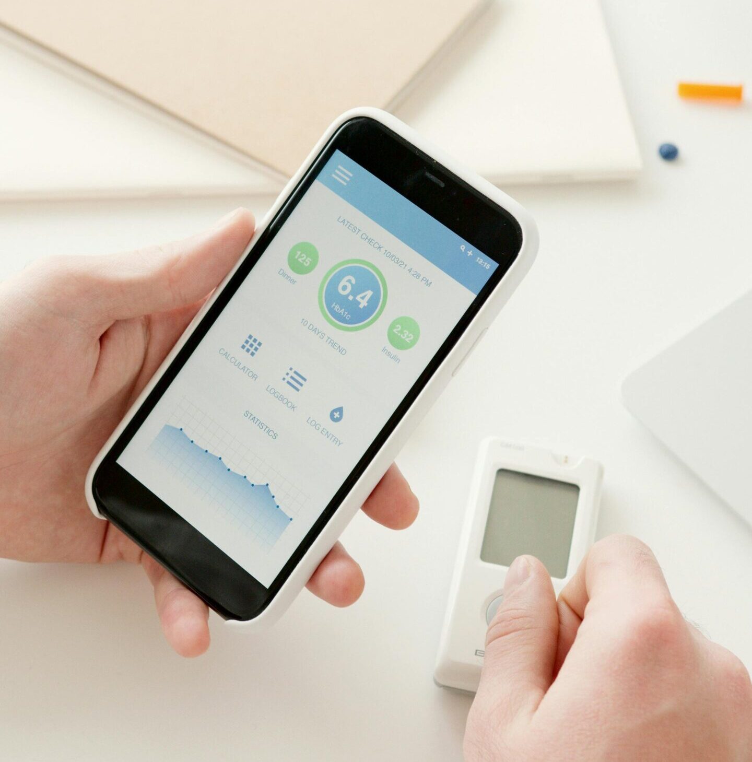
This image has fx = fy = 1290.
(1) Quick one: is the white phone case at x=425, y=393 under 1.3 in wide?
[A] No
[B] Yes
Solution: A
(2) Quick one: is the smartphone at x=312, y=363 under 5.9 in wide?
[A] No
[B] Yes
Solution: B
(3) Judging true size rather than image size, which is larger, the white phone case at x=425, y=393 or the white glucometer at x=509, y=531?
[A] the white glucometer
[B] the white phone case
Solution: B
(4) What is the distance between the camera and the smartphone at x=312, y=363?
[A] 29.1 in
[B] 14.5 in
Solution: B
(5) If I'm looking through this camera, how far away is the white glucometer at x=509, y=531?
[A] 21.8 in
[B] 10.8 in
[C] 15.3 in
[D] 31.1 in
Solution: C
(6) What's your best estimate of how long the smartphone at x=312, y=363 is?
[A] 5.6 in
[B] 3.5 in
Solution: A
